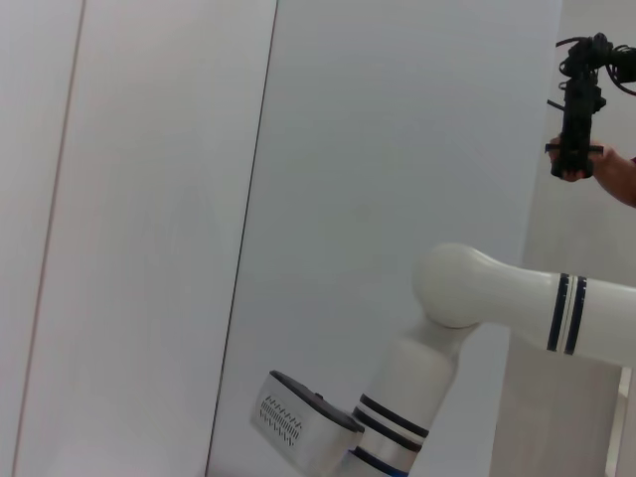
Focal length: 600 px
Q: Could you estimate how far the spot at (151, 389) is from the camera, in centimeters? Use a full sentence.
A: From where the picture was taken, the spot at (151, 389) is about 71.6cm away.
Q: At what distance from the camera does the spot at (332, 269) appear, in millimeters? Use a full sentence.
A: In this image, the depth of the spot at (332, 269) is roughly 846mm.
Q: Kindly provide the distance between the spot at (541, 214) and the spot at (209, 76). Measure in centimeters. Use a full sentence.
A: The real-world distance between the spot at (541, 214) and the spot at (209, 76) is approximately 133.4cm.
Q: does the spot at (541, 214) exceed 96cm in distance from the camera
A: Yes.
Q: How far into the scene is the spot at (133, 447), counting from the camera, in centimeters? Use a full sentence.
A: Seen from the camera, the spot at (133, 447) lies at a depth of 70.0cm.
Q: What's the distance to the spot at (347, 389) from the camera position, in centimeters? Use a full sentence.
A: In camera coordinates, the spot at (347, 389) has a depth of 83.1cm.
